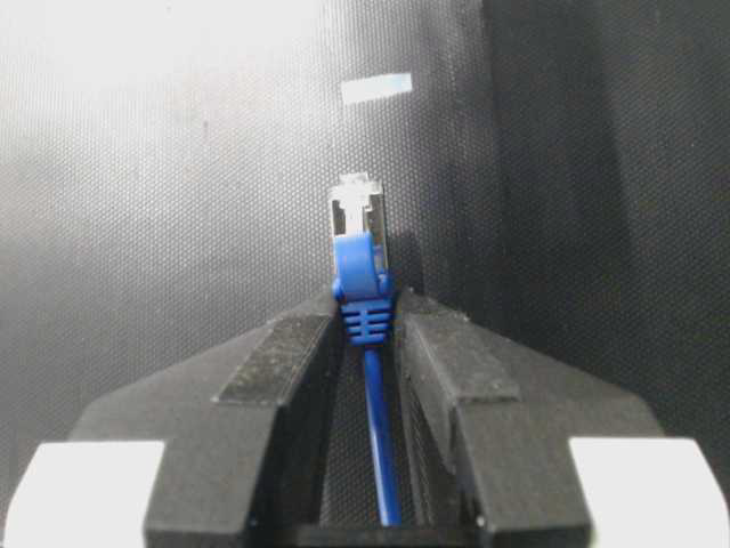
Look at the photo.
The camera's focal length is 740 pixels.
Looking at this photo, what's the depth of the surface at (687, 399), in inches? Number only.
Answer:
6.2
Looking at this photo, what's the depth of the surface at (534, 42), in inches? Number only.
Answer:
6.9
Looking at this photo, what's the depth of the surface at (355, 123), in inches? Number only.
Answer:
7.1
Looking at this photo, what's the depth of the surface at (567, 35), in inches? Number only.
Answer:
6.9
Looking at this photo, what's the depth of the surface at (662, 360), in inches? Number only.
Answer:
6.3
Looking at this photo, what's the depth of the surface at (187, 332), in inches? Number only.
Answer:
6.9
